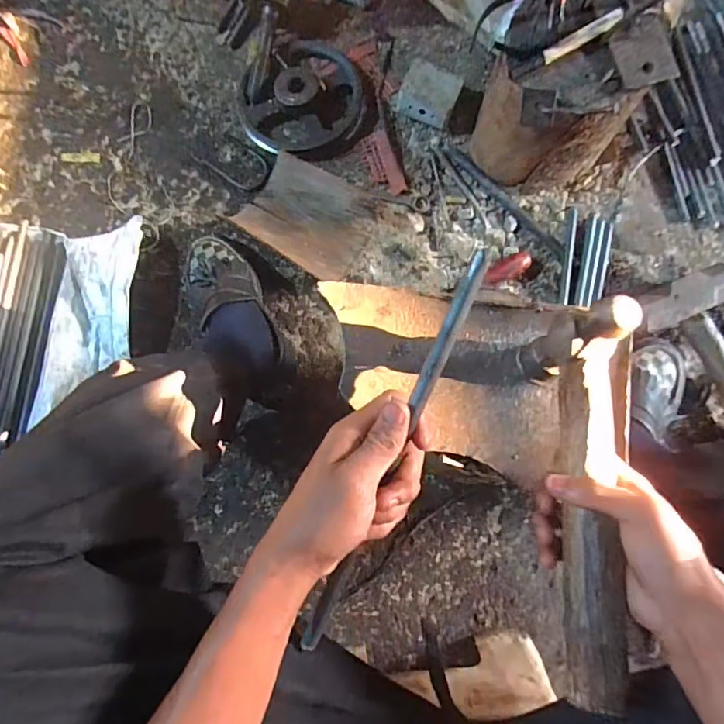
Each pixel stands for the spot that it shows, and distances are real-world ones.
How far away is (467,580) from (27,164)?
0.907 metres

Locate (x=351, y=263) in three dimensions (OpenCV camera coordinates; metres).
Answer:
(-0.016, -0.147, 0.722)

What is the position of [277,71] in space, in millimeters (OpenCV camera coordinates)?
(-131, -450, 744)

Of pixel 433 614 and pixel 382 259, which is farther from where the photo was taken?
pixel 382 259

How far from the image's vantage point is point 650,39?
1.840 ft

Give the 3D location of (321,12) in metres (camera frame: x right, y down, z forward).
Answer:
(-0.067, -0.577, 0.792)

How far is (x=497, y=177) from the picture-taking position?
2.432ft

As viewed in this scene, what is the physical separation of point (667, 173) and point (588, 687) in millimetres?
719

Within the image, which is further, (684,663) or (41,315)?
(41,315)

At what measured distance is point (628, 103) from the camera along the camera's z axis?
1.889ft

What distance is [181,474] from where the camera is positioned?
16.69 inches

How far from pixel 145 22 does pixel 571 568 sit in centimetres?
98.3

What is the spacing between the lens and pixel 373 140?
75.5 centimetres

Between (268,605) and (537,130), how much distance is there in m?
0.610

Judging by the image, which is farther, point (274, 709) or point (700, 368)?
point (700, 368)

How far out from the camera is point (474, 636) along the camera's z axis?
61.5cm

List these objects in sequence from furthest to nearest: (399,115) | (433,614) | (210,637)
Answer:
(399,115)
(433,614)
(210,637)

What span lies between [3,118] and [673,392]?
1.081 m

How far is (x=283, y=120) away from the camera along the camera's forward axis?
762 millimetres

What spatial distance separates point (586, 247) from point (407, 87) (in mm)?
359

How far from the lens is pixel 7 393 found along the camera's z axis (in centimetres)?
66.6

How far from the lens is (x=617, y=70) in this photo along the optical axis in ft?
1.846

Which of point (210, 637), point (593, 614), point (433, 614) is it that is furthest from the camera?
point (433, 614)
